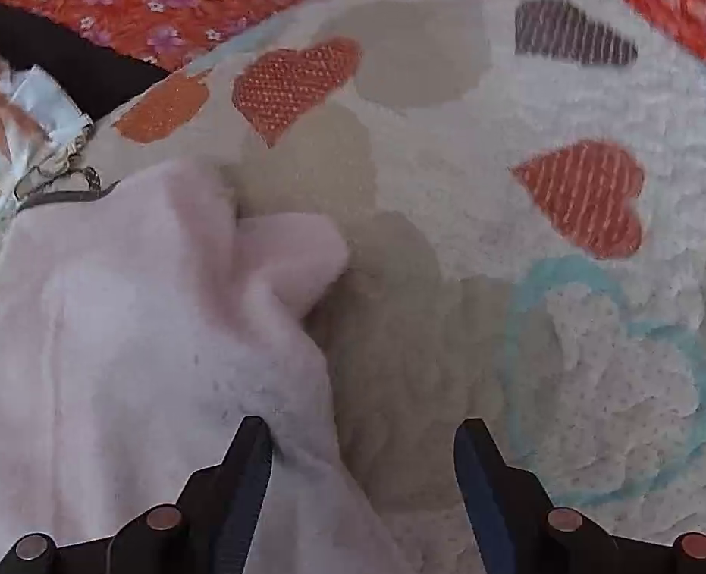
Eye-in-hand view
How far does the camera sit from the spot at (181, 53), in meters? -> 0.378 m
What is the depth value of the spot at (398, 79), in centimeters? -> 23.6 cm
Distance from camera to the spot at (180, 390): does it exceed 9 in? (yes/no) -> no
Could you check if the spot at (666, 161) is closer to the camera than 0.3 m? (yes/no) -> yes
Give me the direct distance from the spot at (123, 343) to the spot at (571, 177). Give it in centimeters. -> 19.2 cm
